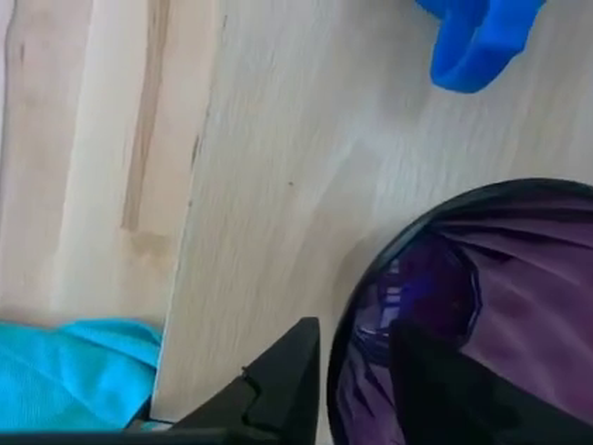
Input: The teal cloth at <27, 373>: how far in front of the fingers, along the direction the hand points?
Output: 200 mm
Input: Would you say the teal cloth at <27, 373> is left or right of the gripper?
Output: Left
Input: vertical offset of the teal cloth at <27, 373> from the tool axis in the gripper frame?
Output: Down 147 mm
